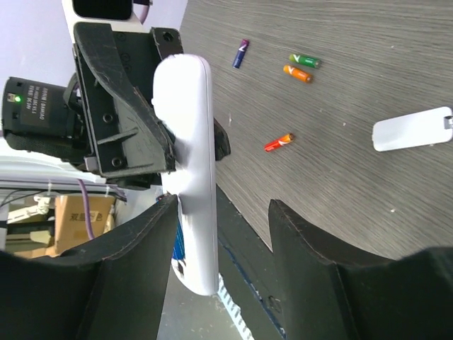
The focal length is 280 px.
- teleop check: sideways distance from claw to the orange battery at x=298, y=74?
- Best guess: 83 mm right.
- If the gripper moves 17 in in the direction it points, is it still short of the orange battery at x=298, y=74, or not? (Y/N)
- N
